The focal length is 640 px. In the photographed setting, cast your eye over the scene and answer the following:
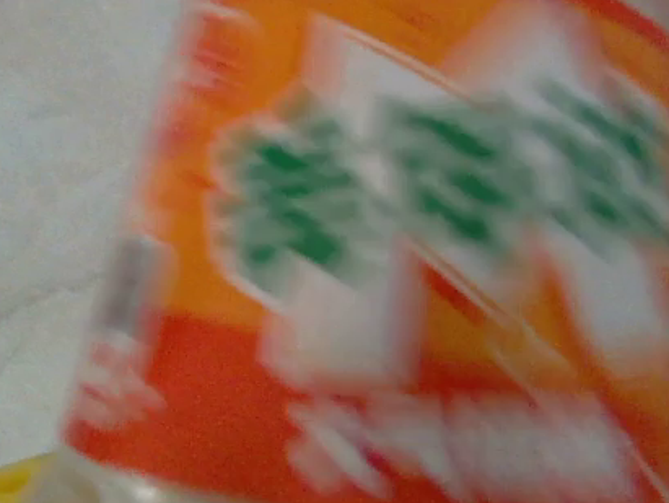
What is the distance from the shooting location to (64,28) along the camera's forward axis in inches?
20.41

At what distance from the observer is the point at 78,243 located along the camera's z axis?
1.526ft

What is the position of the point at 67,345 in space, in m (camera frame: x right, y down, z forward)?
(-0.192, 0.068, 0.446)

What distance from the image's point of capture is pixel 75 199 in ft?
1.558

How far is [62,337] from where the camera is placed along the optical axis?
44.8 centimetres

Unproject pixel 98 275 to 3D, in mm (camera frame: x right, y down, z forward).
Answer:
(-173, 18, 456)

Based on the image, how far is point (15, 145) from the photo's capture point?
496 mm

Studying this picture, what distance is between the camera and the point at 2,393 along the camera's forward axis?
444 millimetres

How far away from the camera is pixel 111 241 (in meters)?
0.461

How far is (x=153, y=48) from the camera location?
0.499 m

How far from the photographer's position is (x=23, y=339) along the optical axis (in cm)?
45.2
